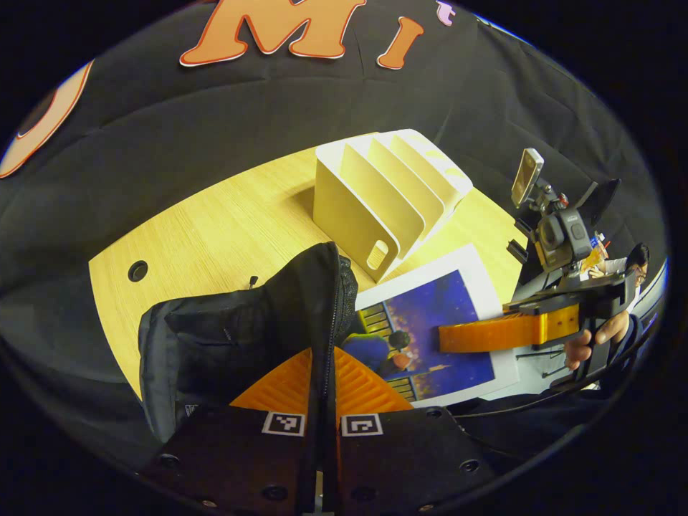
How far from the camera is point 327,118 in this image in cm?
55.7

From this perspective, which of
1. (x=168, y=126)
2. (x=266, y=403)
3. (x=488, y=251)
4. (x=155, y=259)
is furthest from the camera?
(x=488, y=251)

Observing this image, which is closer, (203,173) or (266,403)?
(266,403)

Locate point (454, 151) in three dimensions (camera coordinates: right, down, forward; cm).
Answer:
(53.2, -56.7, 88.7)

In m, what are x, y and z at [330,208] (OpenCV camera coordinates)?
(-0.024, -0.107, 0.424)

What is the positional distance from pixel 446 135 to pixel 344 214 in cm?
77.2

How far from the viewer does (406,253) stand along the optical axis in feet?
1.523

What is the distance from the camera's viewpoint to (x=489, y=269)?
0.532 meters

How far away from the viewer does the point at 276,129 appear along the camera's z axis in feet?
1.574

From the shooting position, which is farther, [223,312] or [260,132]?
[260,132]

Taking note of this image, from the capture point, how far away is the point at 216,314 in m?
0.300

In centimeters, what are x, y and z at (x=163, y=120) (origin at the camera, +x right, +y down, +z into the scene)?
(-30.4, -28.2, 23.2)

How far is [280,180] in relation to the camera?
1.846ft

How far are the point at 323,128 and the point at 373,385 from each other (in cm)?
71.6

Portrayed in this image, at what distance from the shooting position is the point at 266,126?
449 mm

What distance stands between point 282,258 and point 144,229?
1.211 feet

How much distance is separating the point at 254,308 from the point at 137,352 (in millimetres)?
268

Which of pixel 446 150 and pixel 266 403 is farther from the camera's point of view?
pixel 446 150

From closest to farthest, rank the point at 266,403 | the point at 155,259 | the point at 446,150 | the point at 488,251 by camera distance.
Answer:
the point at 266,403 → the point at 155,259 → the point at 488,251 → the point at 446,150

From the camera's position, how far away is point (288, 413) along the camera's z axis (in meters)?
0.069

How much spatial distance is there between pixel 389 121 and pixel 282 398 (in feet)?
2.805

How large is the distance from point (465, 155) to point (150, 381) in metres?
1.376

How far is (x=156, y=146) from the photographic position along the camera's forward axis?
27.2 cm
